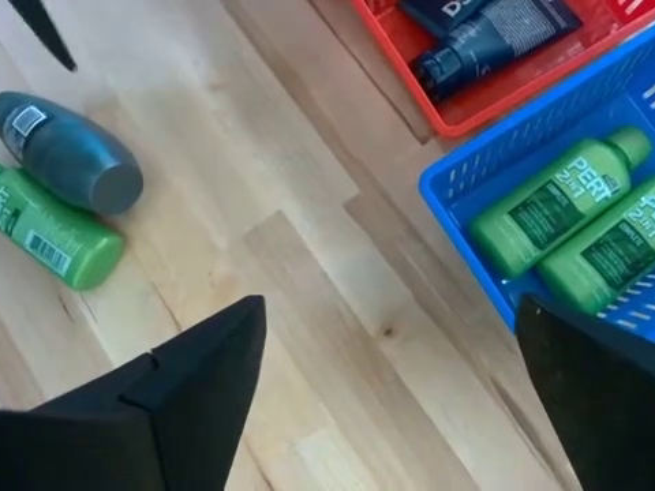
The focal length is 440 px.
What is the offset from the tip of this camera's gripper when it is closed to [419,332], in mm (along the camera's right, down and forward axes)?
(33, 29, 135)

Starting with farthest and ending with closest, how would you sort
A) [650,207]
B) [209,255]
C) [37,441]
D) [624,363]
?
[209,255], [650,207], [624,363], [37,441]

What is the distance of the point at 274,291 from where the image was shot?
258 mm

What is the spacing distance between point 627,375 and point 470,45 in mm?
199

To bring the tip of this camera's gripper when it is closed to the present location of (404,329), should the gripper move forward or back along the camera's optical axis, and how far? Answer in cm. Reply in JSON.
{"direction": "forward", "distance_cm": 13.6}

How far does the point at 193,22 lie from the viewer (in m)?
0.28

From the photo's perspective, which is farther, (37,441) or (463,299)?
(463,299)

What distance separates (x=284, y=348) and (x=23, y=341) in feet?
0.52

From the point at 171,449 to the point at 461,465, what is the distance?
210mm

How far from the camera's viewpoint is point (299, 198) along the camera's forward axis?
26.1 cm

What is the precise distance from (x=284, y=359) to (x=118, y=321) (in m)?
0.10

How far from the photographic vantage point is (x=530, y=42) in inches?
9.12

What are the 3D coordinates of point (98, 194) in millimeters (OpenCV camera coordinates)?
(-118, -27, 239)

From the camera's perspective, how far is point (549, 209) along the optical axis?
0.21 metres

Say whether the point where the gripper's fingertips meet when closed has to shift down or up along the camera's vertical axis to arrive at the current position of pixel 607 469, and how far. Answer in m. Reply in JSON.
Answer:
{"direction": "down", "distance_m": 0.024}

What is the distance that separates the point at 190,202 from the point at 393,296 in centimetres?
13.2

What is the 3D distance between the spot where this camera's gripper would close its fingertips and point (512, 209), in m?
0.14

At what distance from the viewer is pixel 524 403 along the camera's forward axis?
0.23 metres

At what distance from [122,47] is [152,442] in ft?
0.96

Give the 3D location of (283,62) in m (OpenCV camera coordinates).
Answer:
(-0.026, -0.111, 0.272)

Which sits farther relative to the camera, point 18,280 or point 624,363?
point 18,280

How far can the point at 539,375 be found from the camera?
0.10 meters

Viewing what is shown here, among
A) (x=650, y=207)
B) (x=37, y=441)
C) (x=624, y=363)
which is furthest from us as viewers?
(x=650, y=207)

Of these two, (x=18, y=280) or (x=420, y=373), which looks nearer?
(x=420, y=373)

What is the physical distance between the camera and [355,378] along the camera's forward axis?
9.67 inches

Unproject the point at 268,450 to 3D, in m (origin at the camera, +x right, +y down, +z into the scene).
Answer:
(-0.032, 0.114, 0.249)

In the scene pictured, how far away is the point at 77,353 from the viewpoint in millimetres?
272
